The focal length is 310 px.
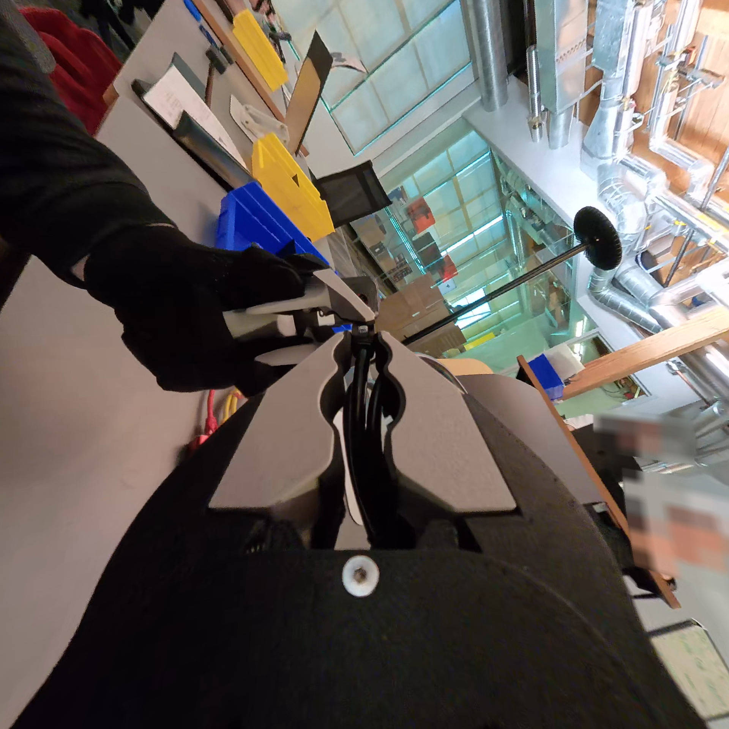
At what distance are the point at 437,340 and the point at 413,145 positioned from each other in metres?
3.076

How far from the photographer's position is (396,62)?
4207 millimetres

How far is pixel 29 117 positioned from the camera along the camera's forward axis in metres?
0.185

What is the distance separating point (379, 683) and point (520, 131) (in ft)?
17.336

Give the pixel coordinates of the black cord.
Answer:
(357, 398)

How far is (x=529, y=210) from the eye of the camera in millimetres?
4960

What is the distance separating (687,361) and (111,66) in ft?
13.546

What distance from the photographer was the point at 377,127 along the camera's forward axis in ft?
15.620

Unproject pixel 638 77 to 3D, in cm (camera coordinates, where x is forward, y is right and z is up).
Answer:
(224.7, 201.5, 211.0)

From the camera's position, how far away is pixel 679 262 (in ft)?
9.650

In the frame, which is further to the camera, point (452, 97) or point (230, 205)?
point (452, 97)

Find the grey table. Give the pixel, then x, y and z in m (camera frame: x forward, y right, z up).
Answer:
(79, 394), at (0.270, -0.252, -0.027)

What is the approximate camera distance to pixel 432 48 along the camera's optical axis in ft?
13.678

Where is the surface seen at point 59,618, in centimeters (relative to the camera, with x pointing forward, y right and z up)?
(20.3, -20.2, -16.8)

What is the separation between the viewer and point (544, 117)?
3.588m

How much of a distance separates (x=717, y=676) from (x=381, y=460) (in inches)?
70.61

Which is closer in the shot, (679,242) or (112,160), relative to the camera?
(112,160)

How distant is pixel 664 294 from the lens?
2638 mm

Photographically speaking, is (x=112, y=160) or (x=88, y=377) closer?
(x=112, y=160)
